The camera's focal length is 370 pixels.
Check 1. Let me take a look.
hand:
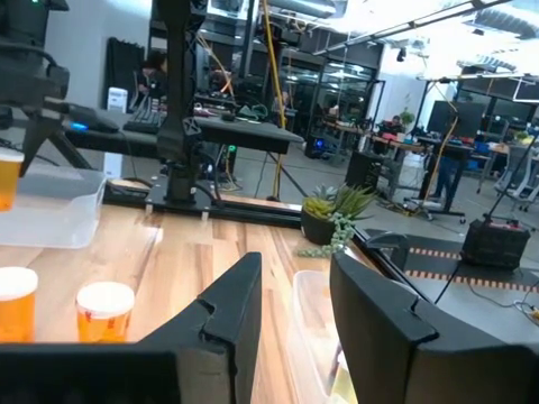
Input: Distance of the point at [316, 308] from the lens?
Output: About 41.3 cm
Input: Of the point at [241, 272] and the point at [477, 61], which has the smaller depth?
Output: The point at [241, 272]
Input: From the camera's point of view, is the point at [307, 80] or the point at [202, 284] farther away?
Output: The point at [307, 80]
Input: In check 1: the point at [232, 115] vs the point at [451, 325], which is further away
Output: The point at [232, 115]
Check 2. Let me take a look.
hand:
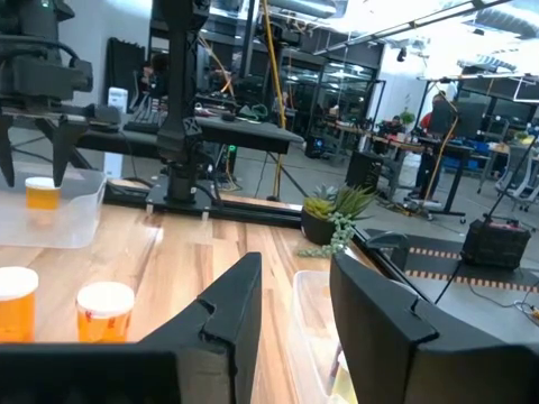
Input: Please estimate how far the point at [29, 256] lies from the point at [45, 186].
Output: About 9.4 cm
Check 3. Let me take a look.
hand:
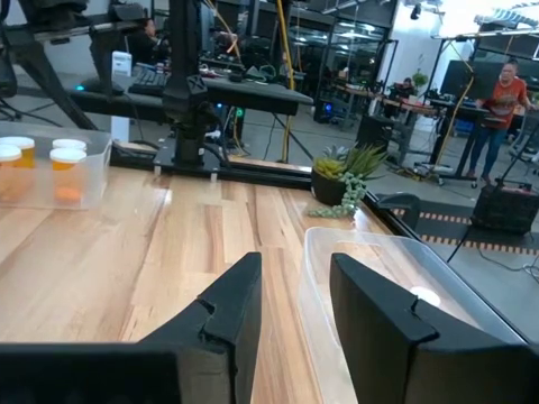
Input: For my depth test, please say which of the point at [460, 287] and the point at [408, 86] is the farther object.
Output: The point at [408, 86]
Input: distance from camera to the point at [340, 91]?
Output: About 481.1 cm
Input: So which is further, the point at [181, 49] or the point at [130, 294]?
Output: The point at [181, 49]
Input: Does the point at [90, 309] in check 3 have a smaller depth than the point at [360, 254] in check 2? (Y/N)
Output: Y
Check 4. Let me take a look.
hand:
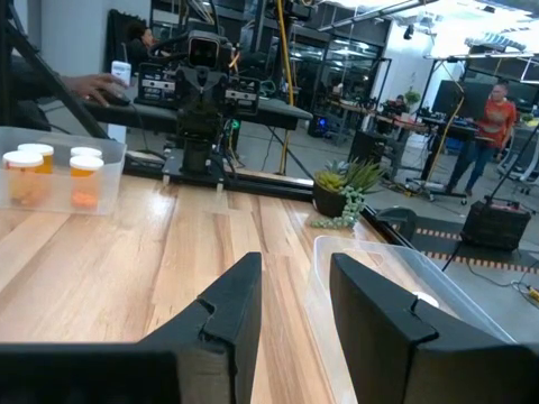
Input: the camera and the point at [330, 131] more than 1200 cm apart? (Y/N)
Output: N
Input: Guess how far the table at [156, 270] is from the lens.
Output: About 41.1 cm
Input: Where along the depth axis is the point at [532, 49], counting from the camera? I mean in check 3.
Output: About 445.0 cm
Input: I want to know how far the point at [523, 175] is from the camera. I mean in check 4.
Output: About 455.5 cm
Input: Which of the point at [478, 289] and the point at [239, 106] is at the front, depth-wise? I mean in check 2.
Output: The point at [239, 106]
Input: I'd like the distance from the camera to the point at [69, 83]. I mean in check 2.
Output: About 38.1 cm
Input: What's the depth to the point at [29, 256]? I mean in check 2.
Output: About 44.1 cm
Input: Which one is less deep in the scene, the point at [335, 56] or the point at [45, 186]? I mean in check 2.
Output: The point at [45, 186]
